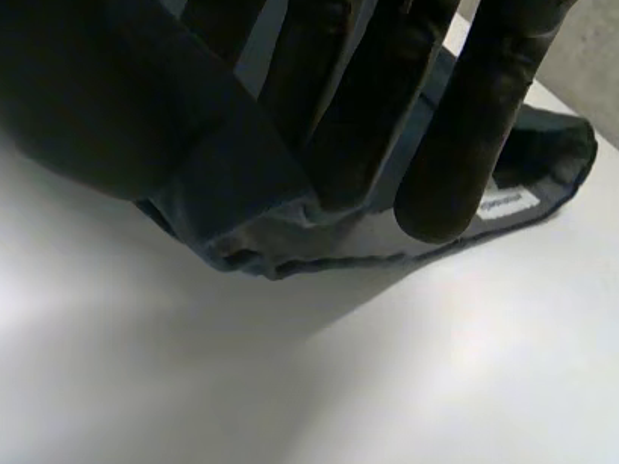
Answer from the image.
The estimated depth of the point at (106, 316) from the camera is 0.25 m.
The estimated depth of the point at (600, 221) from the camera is 0.47 m.
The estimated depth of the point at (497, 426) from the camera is 0.31 m.
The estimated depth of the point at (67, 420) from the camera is 0.22 m.
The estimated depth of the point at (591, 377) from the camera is 0.36 m.
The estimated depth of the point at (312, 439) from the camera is 0.26 m.
